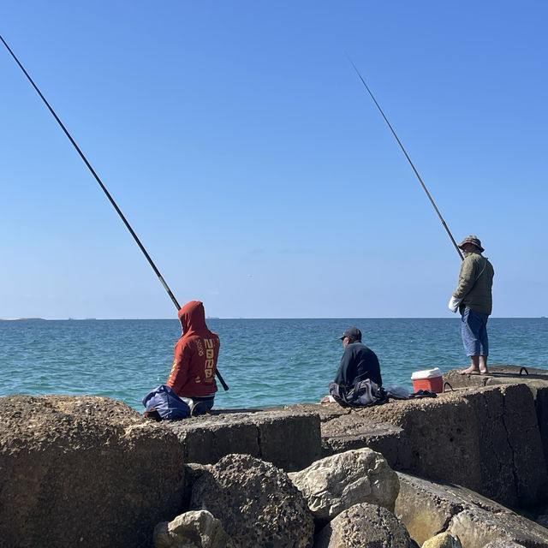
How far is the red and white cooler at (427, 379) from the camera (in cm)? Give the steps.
Edges: (411, 380), (443, 380)
Actual size ≈ 28.9 cm
Size in pixels = 443 - 411 = 32 px
Focal length ≈ 700 px
Distance from the camera = focal length * actual size / size in pixels = 700 * 28.9 / 32 = 632.2 cm
